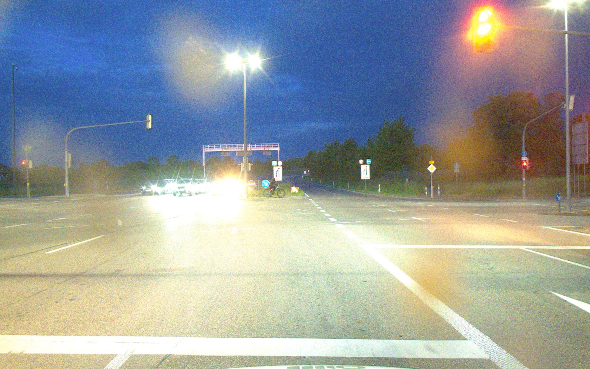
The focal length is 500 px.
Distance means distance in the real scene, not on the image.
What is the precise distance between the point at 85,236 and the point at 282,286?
8.73m

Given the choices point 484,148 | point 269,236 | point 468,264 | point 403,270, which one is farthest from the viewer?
point 484,148

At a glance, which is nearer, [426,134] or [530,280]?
[530,280]

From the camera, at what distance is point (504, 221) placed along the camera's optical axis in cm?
1986

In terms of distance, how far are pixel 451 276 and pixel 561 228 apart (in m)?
11.0

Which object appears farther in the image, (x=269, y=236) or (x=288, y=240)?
(x=269, y=236)

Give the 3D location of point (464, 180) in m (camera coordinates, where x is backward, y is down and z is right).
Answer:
(-58.64, -0.05, 19.43)

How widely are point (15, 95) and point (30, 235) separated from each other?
4278cm

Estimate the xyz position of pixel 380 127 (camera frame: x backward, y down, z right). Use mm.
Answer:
(-71583, -7478, 11688)

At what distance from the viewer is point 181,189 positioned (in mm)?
48342

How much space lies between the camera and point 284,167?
2885 inches

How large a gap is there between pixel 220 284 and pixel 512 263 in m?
5.73

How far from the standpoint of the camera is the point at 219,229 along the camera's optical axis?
51.8 ft

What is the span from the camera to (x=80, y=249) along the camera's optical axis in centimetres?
1105

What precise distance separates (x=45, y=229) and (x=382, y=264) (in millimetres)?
11410

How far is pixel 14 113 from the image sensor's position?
4990 cm

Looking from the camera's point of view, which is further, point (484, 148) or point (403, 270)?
point (484, 148)

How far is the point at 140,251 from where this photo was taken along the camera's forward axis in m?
10.7

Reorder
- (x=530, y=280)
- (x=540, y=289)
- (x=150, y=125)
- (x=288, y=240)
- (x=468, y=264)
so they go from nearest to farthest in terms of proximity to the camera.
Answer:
(x=540, y=289) → (x=530, y=280) → (x=468, y=264) → (x=288, y=240) → (x=150, y=125)

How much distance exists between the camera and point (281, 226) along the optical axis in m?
17.3

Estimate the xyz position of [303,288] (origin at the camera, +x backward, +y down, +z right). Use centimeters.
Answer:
(-725, 149, 6)

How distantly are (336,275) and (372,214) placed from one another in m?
15.9

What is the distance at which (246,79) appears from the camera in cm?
4241
